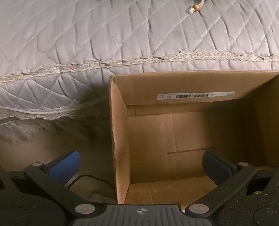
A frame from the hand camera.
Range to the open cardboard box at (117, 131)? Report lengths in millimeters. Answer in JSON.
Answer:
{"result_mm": 223}
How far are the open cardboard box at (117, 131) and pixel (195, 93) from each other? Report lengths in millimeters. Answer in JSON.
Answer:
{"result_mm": 134}
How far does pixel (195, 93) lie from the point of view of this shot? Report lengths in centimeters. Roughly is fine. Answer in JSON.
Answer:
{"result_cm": 28}
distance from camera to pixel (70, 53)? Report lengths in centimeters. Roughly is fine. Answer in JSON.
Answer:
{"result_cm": 27}
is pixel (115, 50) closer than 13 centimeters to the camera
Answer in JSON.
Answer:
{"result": false}
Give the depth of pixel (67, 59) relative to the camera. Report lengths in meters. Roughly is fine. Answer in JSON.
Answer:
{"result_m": 0.27}
